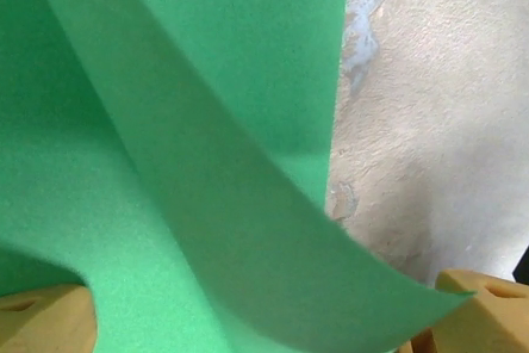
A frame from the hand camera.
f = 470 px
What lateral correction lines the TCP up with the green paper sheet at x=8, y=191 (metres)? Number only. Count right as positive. -0.040
